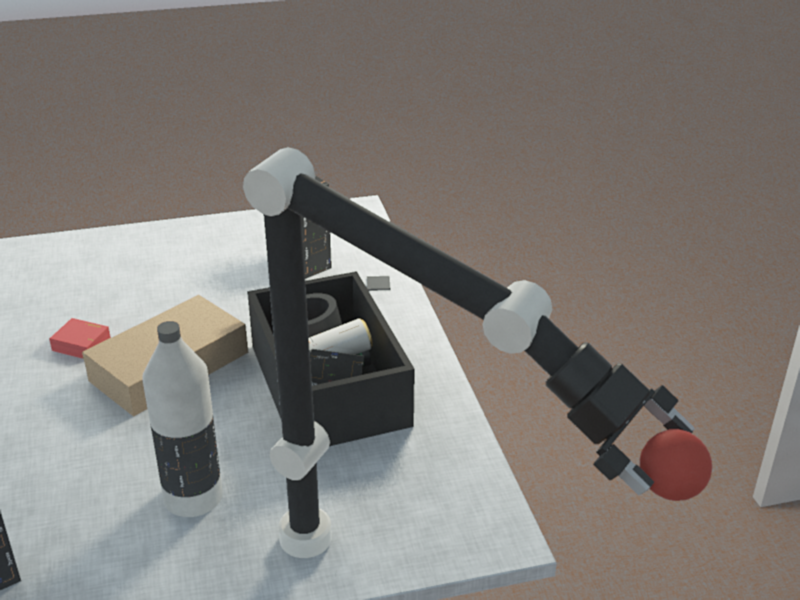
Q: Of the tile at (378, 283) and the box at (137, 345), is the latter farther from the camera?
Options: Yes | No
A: No
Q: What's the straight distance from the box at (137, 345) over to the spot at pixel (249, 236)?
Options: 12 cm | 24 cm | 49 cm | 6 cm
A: 49 cm
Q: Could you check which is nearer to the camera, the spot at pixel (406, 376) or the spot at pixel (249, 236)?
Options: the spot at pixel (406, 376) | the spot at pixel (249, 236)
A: the spot at pixel (406, 376)
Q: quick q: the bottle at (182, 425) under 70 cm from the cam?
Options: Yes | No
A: No
